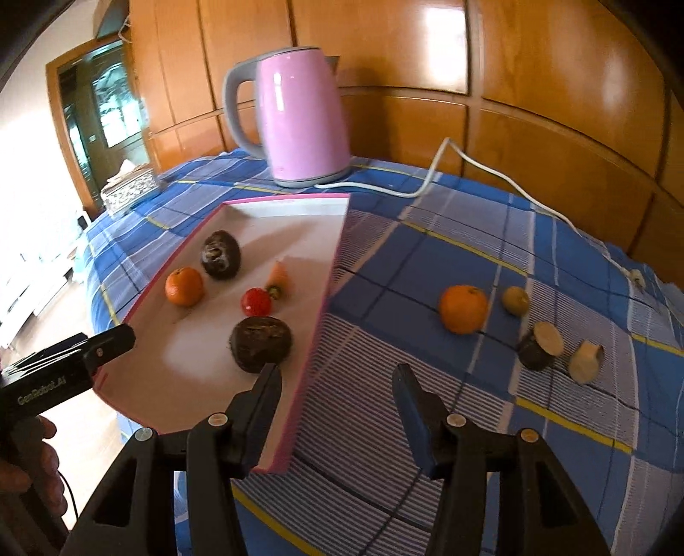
Tell me: the spot at pixel (x=170, y=206) or the red tomato at pixel (x=255, y=300), which is nearer the camera? -> red tomato at pixel (x=255, y=300)
Is the pink kettle at pixel (x=295, y=116) nearer than 20 centimetres to the camera or not? Yes or no? -> No
Quick sanity check: the small yellow-green fruit at pixel (x=515, y=300) more than 44 centimetres out from the camera? Yes or no? -> No
Between the dark round fruit at pixel (x=221, y=255) and the spot at pixel (x=248, y=101), which is nearer the lens? -> dark round fruit at pixel (x=221, y=255)
Going by depth from the camera, is the spot at pixel (x=463, y=295) the nearer one relative to the spot at pixel (x=111, y=316)? Yes or no? -> Yes
